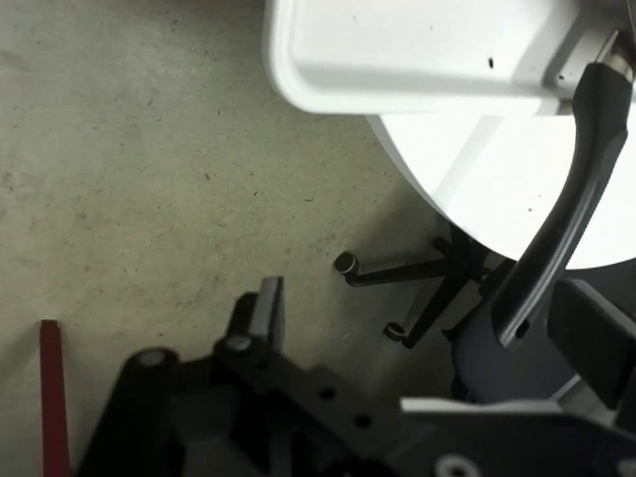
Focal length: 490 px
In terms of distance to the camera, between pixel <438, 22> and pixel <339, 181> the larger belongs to pixel <339, 181>.
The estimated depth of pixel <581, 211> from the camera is 0.27 metres.
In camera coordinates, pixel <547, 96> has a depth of 0.33 metres.
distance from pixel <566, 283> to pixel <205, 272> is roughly 1.07 metres
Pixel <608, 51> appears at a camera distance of 0.33 metres.
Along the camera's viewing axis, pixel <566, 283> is 0.15 metres out.
